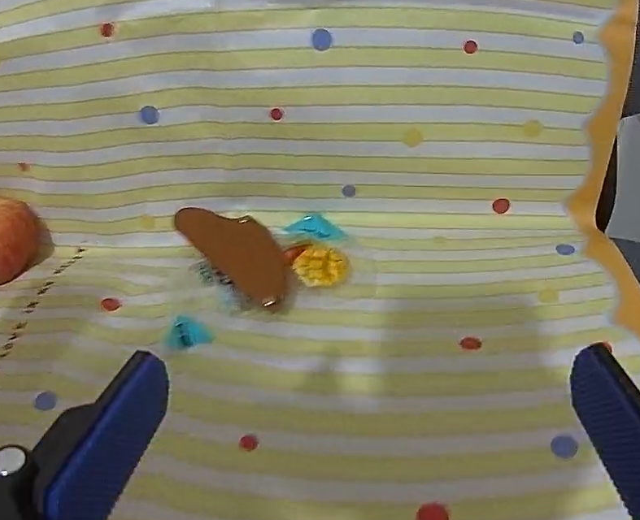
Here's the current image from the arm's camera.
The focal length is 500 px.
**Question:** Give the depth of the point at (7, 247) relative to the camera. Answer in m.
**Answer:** Looking through the camera, the point at (7, 247) is about 0.361 m away.

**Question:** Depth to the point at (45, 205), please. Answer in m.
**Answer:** The camera sees the point at (45, 205) at a depth of 0.396 m.

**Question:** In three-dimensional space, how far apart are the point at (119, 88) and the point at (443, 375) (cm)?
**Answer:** As the crow flies, the point at (119, 88) to the point at (443, 375) is 29.1 cm.

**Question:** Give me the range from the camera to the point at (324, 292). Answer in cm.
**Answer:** Looking through the camera, the point at (324, 292) is about 33.3 cm away.

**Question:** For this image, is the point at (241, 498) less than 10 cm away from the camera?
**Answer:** no

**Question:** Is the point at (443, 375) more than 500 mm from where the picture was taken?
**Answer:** no

